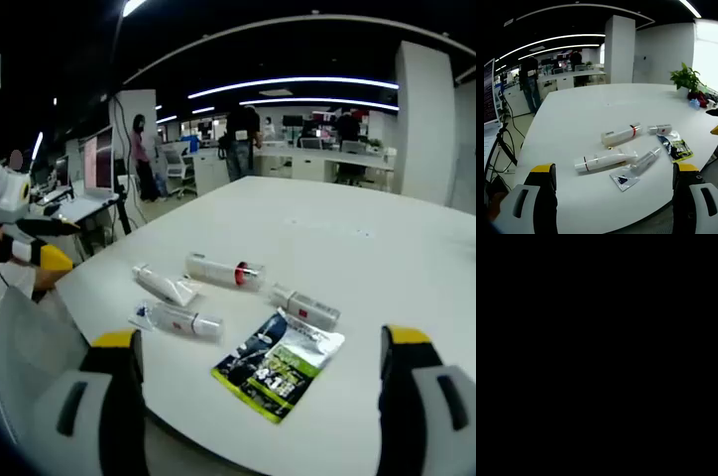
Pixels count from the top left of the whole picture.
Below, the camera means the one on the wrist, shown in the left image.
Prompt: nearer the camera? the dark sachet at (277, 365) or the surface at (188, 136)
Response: Going with the dark sachet at (277, 365).

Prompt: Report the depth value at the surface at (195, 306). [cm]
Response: About 34.8 cm from the camera.

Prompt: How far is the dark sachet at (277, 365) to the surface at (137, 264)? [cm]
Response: About 40.9 cm.

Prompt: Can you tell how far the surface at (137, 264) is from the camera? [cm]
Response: Somewhere near 48.5 cm.

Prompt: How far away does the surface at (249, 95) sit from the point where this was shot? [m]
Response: 4.728 m.

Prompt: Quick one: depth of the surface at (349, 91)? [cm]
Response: 370.2 cm from the camera.

